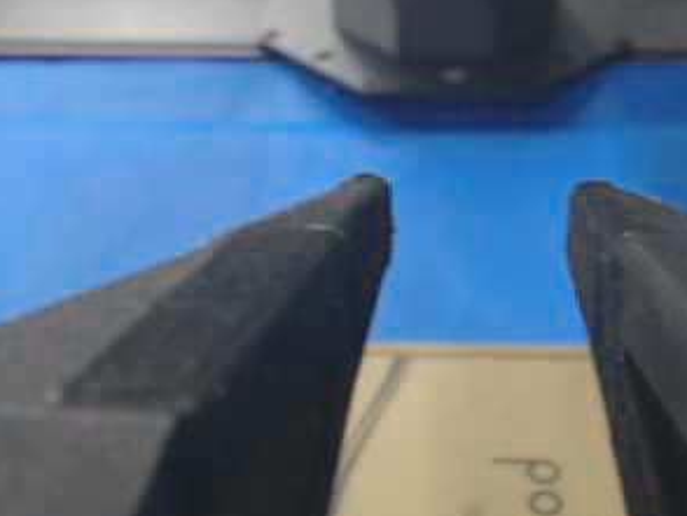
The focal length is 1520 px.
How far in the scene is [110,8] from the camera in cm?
59.7

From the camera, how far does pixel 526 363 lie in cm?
39.5

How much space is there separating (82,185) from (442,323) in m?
0.133

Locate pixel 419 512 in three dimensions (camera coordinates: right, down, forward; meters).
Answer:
(0.018, 0.058, 0.352)

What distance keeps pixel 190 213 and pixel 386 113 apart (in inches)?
3.42

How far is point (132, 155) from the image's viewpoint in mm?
494

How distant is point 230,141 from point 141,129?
0.104 feet

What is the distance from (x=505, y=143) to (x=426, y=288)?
3.40 inches

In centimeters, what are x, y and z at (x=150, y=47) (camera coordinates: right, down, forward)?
(-7.1, -7.7, 56.2)

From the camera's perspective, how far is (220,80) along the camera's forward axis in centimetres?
53.7

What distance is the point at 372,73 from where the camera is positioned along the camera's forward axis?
1.706 ft

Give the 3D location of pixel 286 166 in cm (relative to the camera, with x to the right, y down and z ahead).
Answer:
(-1.8, -2.9, 48.5)

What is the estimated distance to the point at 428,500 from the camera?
354 millimetres

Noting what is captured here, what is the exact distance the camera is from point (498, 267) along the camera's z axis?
1.422 ft

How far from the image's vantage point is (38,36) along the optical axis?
57.8 centimetres

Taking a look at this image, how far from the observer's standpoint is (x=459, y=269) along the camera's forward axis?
43.3cm

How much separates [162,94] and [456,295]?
0.158 meters
